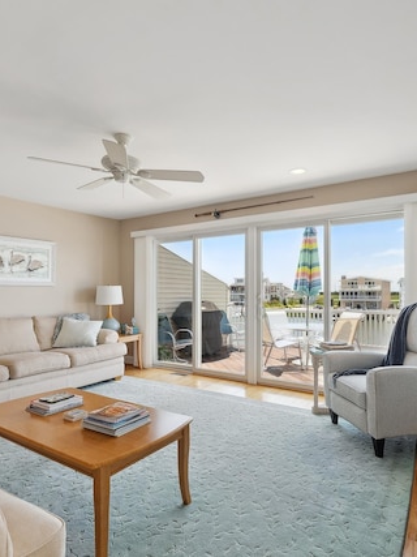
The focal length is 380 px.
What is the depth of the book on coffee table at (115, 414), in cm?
206.6
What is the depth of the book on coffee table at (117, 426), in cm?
200.4
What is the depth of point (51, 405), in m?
2.35
